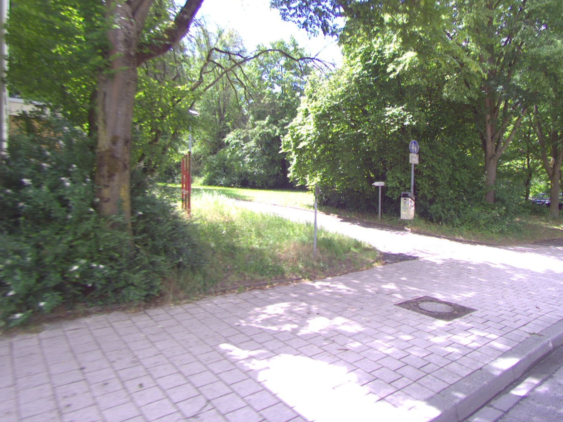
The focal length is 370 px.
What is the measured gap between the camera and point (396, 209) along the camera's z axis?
583 inches

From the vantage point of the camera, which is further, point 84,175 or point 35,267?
point 84,175

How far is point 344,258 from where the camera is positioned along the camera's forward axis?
712 centimetres

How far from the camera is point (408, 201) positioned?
11.8m

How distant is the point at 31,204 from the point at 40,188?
27cm

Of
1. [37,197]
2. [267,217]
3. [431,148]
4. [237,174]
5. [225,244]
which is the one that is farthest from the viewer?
[237,174]

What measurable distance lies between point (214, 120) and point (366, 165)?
8.79 metres

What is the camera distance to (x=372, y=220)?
1298 centimetres

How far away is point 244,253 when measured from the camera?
660 cm

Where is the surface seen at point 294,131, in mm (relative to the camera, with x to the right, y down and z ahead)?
(562, -3236, 15833)

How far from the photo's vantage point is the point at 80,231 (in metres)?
4.29

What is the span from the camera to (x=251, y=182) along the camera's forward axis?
145 ft

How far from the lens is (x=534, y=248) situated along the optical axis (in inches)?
391

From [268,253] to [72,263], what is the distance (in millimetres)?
3200

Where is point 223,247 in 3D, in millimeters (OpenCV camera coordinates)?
(-1000, 609, 6616)

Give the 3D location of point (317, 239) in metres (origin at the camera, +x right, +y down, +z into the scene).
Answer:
(0.67, 0.51, 6.88)

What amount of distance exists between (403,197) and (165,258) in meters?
8.85

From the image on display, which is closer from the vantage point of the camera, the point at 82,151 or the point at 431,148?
the point at 82,151

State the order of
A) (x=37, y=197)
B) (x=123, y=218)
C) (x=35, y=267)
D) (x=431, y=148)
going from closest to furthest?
1. (x=35, y=267)
2. (x=37, y=197)
3. (x=123, y=218)
4. (x=431, y=148)

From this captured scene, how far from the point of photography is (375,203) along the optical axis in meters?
15.3

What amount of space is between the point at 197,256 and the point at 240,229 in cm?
261

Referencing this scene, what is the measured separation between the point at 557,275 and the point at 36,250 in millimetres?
8454

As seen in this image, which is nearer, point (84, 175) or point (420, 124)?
point (84, 175)
